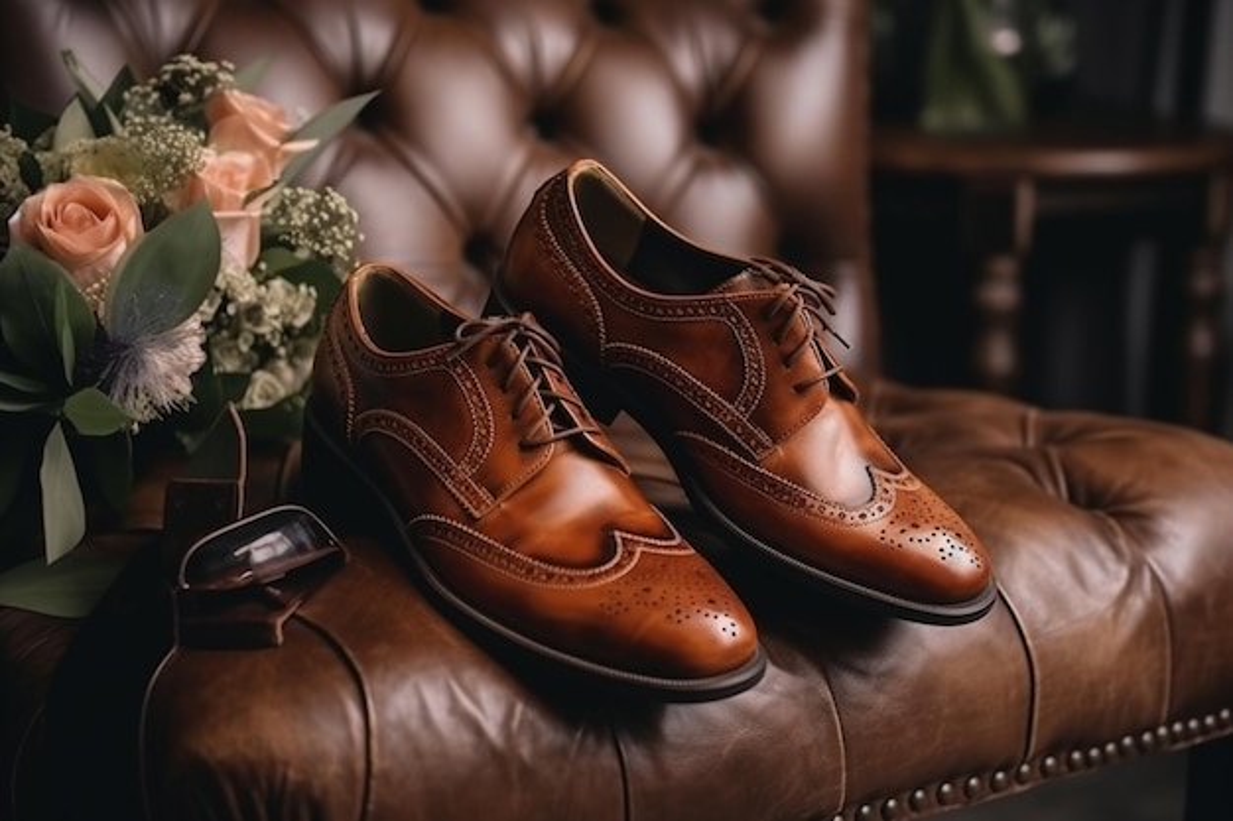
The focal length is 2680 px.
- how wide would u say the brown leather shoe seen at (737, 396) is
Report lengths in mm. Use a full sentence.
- To fit around the brown leather shoe seen at (737, 396), the fingers should spread 100 millimetres.
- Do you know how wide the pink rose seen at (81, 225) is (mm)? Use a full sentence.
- The breadth of the pink rose seen at (81, 225) is about 59 millimetres.
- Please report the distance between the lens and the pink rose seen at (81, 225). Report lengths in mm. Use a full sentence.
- By my estimate, the pink rose seen at (81, 225) is 1188 millimetres from the camera.
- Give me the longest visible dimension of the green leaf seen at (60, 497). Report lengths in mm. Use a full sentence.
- Judging from the image, the green leaf seen at (60, 497) is about 58 millimetres long.
